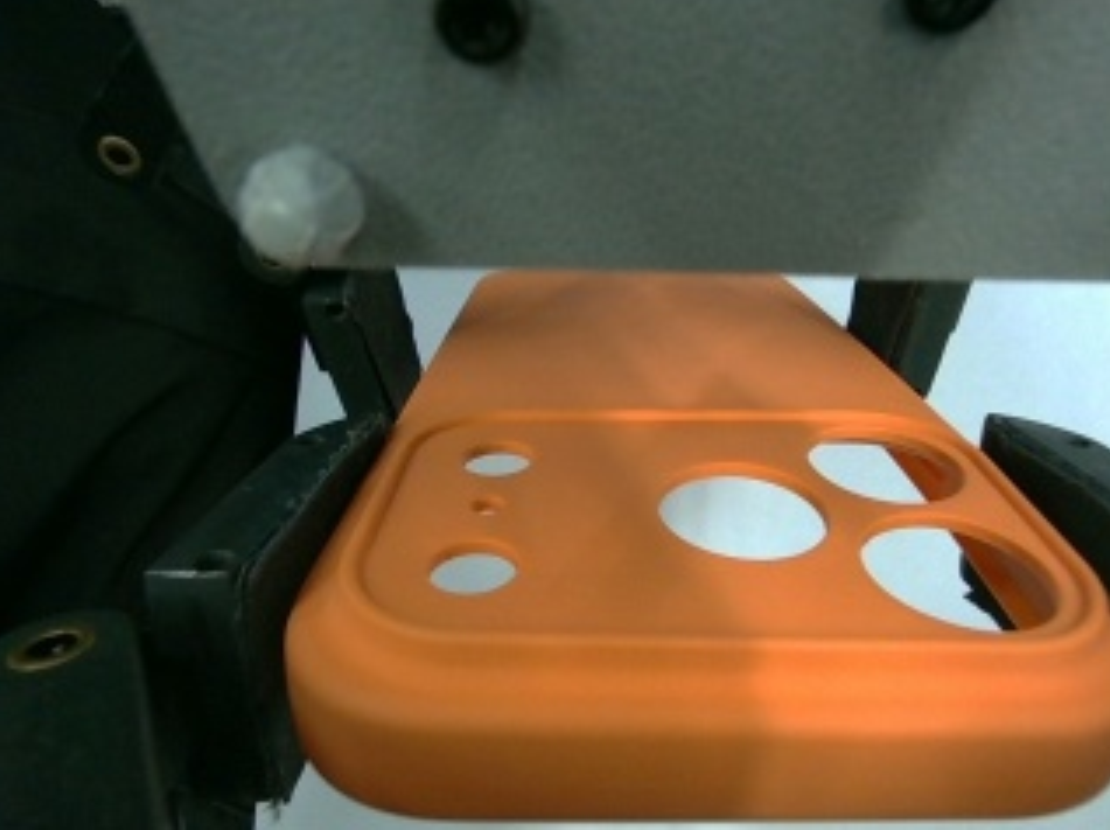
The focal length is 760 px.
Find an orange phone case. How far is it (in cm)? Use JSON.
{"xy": [653, 681], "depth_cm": 5.6}
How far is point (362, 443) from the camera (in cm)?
8.3
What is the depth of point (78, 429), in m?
0.238
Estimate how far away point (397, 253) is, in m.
0.077
